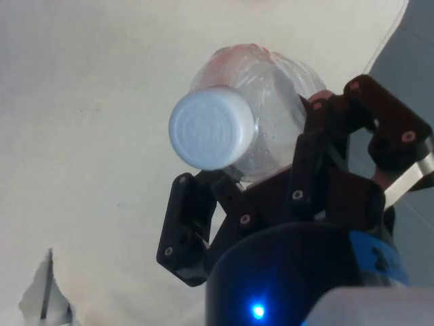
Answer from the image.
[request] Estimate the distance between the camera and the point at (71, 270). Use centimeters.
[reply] 58.4 centimetres
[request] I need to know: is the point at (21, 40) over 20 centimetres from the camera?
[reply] yes
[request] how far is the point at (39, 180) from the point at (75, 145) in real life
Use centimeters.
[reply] 5.8 centimetres
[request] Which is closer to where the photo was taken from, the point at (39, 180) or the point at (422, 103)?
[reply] the point at (39, 180)
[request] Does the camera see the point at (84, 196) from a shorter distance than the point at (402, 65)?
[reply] yes
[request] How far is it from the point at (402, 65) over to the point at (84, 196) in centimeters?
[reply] 101.0 centimetres
